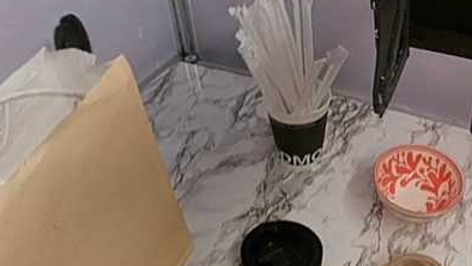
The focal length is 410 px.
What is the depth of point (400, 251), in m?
0.456
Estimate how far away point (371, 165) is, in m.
0.566
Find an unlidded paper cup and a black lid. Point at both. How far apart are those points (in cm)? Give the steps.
Unlidded paper cup: pixel (298, 135), depth ≈ 51.6 cm
Black lid: pixel (282, 253), depth ≈ 44.4 cm
Offset in the image plane ≈ 13.4 cm
Depth offset = 51.6 − 44.4 = 7.2 cm
Distance = √(offset in the image plane² + depth offset²) = √(13.4² + 7.2²) = 15.2 cm
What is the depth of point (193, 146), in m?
0.620
